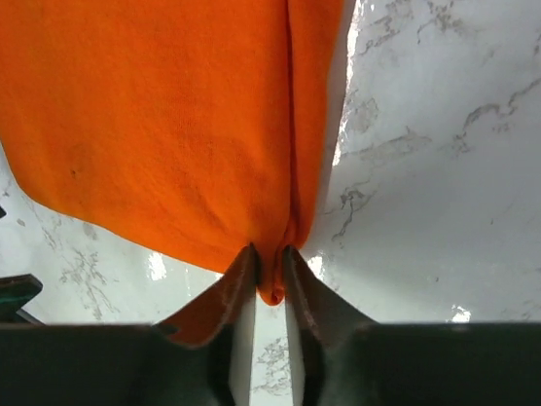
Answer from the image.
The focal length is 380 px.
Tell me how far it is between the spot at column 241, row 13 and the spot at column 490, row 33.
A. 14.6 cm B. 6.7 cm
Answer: B. 6.7 cm
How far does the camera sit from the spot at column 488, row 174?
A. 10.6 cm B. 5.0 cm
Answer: A. 10.6 cm
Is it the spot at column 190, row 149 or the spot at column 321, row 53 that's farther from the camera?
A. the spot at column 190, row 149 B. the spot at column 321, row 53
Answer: A. the spot at column 190, row 149
